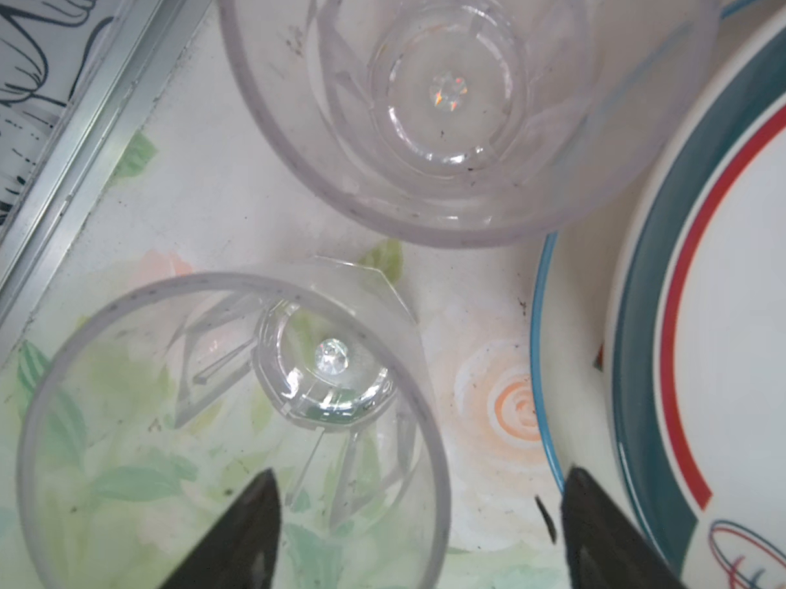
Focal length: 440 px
- To line up with the gripper, should the metal frame rail near (39, 197) travel right or left across the picture?
- Right
- Which vertical direction in the frame moves the gripper toward the metal frame rail near (39, 197)?
- Up
